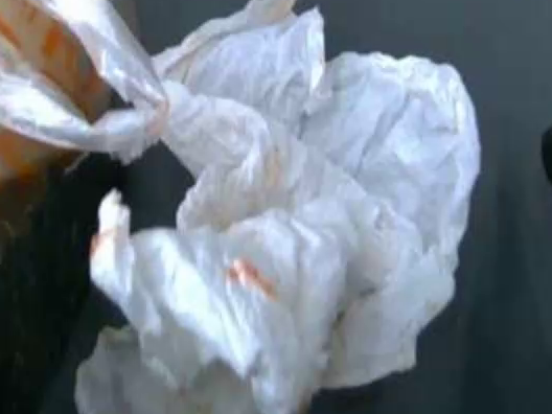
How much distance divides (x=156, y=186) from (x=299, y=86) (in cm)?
4.0

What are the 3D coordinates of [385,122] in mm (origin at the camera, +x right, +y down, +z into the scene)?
(23, -13, 104)

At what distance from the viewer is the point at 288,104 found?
10.9cm

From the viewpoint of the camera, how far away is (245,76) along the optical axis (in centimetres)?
11.0

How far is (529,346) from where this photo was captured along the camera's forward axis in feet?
0.37

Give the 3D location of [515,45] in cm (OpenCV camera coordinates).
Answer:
(6.8, -3.4, 13.8)

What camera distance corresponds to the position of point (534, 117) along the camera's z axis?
0.13 meters

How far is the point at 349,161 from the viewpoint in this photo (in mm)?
105

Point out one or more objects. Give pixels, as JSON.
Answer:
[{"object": "crumpled tissue", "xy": [297, 226]}]

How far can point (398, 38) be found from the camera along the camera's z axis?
13.6 centimetres

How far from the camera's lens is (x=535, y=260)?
0.12 meters

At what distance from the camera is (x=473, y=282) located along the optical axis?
0.386 feet
